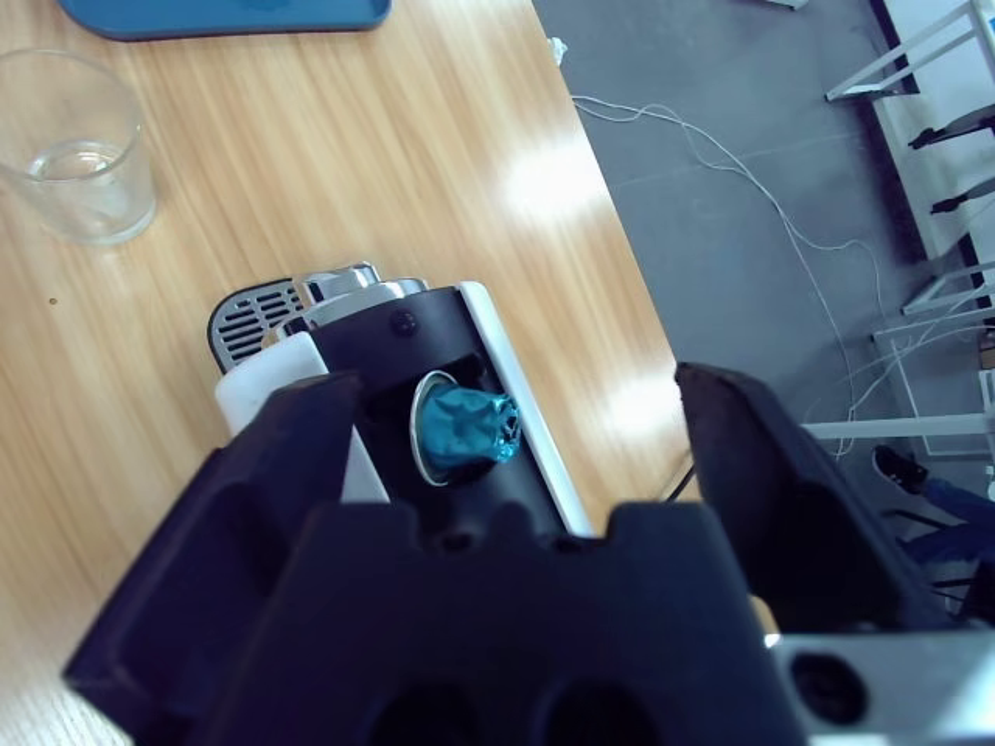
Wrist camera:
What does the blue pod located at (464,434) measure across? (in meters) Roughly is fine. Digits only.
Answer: 0.03
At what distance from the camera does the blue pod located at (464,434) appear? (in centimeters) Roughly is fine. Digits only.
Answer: 14
